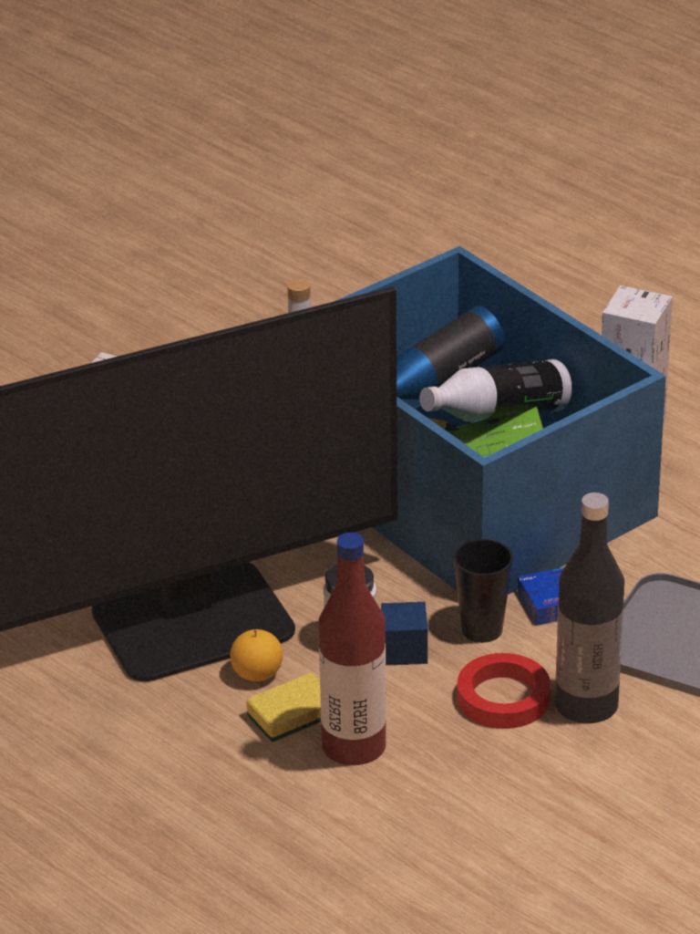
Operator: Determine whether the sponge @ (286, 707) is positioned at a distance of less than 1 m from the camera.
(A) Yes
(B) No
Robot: B
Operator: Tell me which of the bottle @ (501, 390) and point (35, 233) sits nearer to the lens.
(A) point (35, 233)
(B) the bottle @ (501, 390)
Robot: B
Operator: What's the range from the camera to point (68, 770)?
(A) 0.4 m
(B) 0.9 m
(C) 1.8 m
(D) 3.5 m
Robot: D
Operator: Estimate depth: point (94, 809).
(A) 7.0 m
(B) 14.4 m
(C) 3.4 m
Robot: C
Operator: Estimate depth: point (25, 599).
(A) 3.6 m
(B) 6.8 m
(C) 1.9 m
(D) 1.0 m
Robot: A
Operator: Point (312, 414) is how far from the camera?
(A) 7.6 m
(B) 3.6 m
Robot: B
